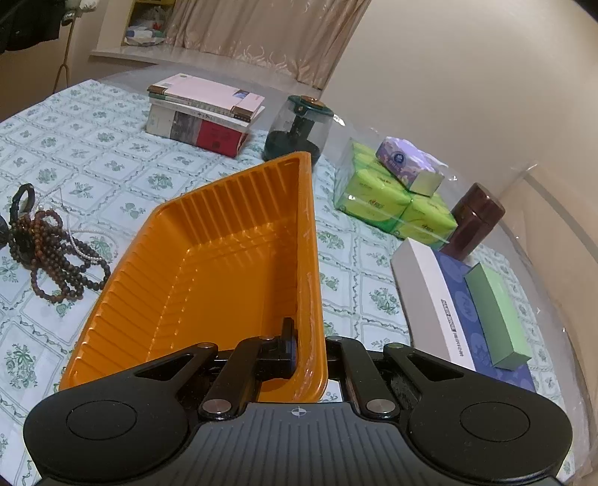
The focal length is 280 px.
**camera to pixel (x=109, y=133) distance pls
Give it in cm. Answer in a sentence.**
In camera coordinates, pixel (x=109, y=133) has a depth of 44.1 centimetres.

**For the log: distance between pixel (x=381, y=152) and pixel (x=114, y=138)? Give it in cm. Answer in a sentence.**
Going straight from pixel (x=381, y=152) to pixel (x=114, y=138) covers 57.5 centimetres.

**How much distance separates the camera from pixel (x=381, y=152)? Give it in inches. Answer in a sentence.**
Pixel (x=381, y=152) is at a depth of 22.8 inches.

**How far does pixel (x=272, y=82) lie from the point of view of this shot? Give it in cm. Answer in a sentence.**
The distance from the camera to pixel (x=272, y=82) is 140.6 centimetres.

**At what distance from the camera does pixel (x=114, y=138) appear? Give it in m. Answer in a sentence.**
Seen from the camera, pixel (x=114, y=138) lies at a depth of 0.436 metres.

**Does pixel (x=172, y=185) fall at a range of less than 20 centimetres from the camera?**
No.

